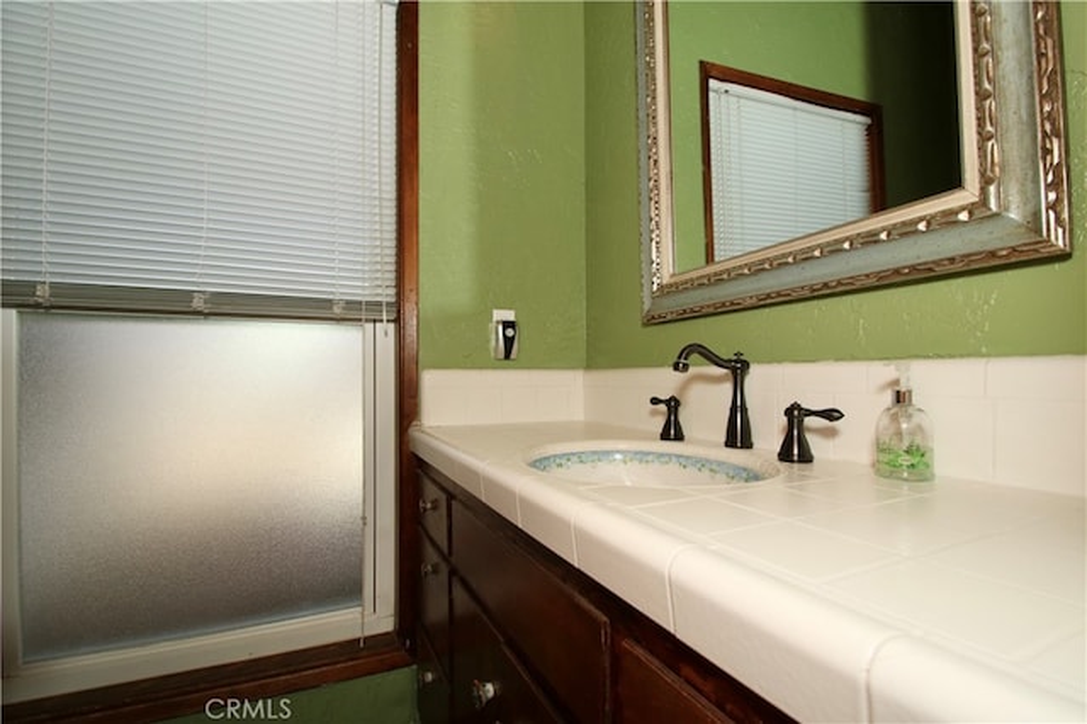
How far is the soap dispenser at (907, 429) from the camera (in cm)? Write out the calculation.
Edge pixels: (904, 362), (904, 480)
True size ≈ 15.0 cm
Apparent size = 480 − 362 = 118 px
Focal length ≈ 490 px
Depth = focal length × true size ÷ apparent size = 490 × 15.0 ÷ 118 = 62.3 cm
